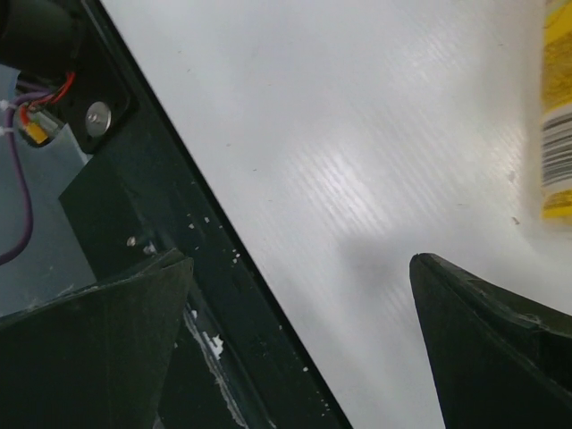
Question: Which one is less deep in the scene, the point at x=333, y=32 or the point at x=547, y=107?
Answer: the point at x=547, y=107

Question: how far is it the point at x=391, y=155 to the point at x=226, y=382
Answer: 19.1 cm

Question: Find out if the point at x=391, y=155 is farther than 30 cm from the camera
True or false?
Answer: false

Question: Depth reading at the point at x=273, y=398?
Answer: 25.6 cm

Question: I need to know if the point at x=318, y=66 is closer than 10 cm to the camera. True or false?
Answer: false

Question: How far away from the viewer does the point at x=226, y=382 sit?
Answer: 27.1 cm

